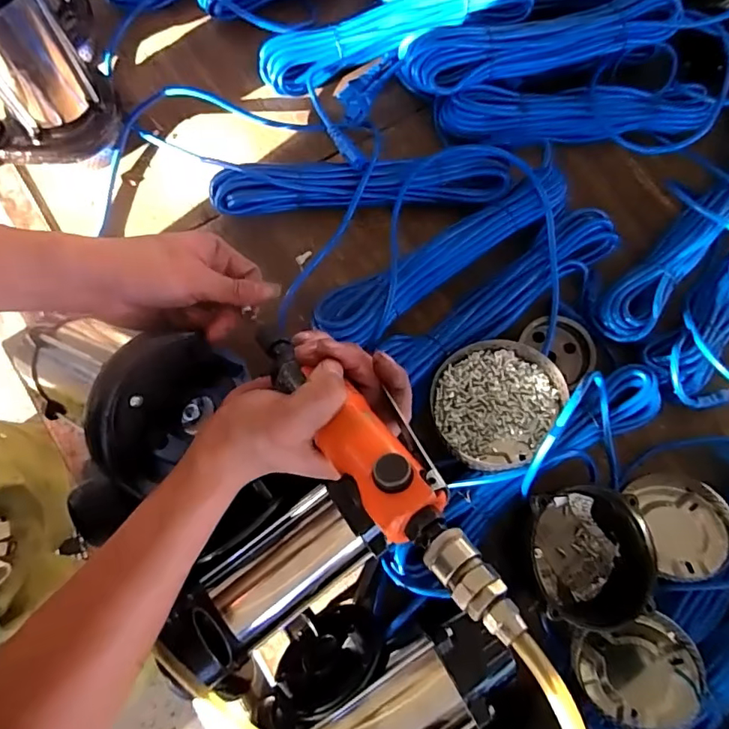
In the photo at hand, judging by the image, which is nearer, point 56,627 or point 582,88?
point 56,627

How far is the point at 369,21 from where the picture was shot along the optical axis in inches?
25.13

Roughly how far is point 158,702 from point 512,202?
54.32 inches

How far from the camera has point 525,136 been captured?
2.159ft

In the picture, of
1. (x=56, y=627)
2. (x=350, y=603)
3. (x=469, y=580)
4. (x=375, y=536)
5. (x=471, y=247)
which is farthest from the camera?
(x=471, y=247)

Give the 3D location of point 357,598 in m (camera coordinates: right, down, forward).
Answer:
(-0.007, 0.242, 0.526)

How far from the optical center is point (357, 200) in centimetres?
60.3

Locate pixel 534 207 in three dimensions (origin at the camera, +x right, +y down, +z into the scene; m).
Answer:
(0.198, -0.183, 0.593)

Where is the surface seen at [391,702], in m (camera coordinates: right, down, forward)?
(0.024, 0.292, 0.439)

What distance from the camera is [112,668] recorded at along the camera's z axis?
290 mm

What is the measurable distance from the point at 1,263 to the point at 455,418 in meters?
0.415

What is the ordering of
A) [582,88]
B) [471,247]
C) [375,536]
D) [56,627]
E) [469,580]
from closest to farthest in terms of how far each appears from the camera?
[469,580]
[56,627]
[375,536]
[471,247]
[582,88]

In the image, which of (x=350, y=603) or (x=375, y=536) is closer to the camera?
(x=375, y=536)

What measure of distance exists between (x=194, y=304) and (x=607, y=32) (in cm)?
62.4

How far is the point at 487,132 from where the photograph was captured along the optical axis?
65.6 centimetres

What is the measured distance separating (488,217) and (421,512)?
1.423 ft

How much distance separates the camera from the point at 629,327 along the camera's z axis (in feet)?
1.887

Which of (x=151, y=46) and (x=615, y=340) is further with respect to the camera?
(x=151, y=46)

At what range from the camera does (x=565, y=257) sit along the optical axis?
0.596m

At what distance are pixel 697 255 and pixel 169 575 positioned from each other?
0.646 metres

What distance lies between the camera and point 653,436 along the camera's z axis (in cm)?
60.4

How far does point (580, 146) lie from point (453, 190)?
218 millimetres

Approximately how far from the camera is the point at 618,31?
0.637 m
